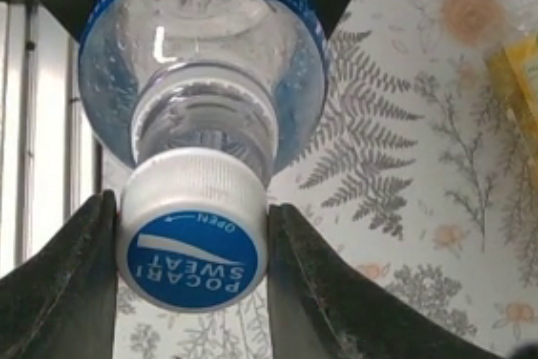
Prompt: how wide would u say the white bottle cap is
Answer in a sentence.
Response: To fit around the white bottle cap, the fingers should spread 0.027 metres.

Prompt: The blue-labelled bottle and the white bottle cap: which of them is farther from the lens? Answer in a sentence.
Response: As for the blue-labelled bottle and the white bottle cap, the farther away is the blue-labelled bottle.

